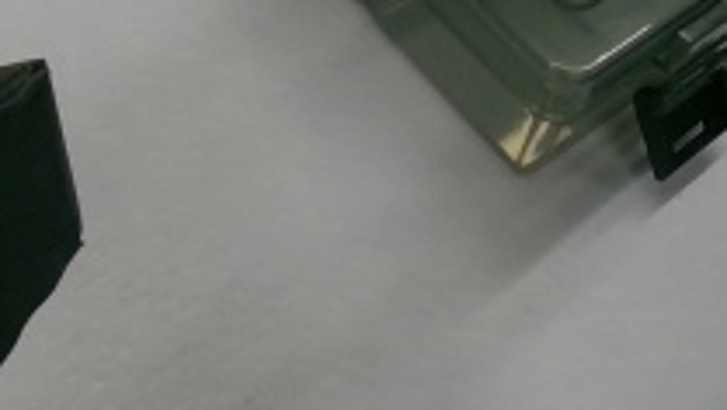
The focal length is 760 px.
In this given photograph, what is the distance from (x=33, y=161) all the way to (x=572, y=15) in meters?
0.109

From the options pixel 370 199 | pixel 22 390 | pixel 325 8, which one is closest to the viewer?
pixel 22 390

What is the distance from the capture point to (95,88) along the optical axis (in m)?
0.193

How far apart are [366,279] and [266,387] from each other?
32 mm

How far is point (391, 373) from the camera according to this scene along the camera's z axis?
164 mm

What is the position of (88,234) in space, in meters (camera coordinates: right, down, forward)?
(-0.063, 0.007, 0.176)

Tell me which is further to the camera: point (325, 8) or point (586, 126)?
point (325, 8)

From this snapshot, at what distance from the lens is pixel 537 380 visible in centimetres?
16.4

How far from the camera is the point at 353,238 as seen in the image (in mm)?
178

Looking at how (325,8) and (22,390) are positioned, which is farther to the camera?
(325,8)

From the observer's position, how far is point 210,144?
7.35 inches

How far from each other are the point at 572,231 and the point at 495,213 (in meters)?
0.019

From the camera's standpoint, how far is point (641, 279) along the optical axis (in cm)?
17.4

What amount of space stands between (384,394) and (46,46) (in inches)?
4.88

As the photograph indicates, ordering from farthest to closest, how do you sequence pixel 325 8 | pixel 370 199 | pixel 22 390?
pixel 325 8 → pixel 370 199 → pixel 22 390

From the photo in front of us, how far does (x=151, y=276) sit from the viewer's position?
172 millimetres

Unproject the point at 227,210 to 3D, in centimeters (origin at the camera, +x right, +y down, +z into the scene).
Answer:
(-3.2, 0.1, 17.9)

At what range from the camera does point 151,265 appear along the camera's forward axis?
0.568 ft

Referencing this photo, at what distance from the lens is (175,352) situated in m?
0.165

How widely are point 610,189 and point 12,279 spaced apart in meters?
0.143

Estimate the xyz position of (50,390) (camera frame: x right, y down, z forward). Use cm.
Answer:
(-6.4, 3.8, 16.1)

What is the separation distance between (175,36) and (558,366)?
127mm

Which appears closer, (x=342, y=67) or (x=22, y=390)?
(x=22, y=390)
